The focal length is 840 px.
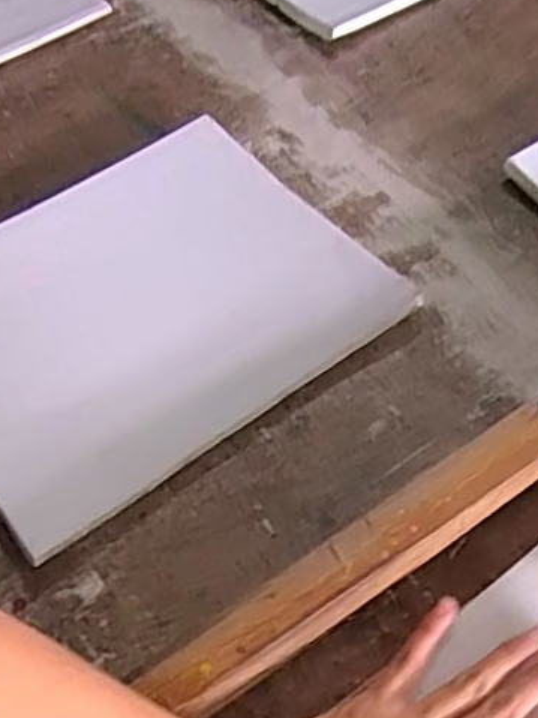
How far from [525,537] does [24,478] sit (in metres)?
0.272

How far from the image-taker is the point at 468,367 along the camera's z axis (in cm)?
50.6

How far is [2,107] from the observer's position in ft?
2.132

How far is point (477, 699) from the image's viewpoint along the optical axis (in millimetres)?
368

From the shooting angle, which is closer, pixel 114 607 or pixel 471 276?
pixel 114 607

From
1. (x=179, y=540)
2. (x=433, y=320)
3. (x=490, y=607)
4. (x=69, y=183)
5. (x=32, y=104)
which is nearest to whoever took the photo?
(x=490, y=607)

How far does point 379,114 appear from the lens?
0.644 m

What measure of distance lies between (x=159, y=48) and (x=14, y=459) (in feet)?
1.269

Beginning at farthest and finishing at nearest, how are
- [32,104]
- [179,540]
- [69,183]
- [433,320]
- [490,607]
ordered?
[32,104] → [69,183] → [433,320] → [179,540] → [490,607]

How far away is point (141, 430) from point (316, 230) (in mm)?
185

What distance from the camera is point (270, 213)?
0.566 metres

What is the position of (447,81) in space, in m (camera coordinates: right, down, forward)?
(0.138, -0.214, 0.667)

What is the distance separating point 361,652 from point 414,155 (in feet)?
1.184

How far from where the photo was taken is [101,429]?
0.480 meters

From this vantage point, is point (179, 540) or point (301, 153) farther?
point (301, 153)

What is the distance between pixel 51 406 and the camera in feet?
1.608

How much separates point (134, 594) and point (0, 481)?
0.101 meters

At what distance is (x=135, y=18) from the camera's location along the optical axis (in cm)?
72.2

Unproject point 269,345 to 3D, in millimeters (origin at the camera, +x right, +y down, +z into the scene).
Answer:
(0, -8, 503)

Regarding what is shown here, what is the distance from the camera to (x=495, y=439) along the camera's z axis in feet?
1.384

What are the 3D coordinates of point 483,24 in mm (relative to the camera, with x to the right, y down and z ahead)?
(176, -273, 709)

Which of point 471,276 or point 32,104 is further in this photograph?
point 32,104

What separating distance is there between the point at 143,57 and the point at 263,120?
0.127m
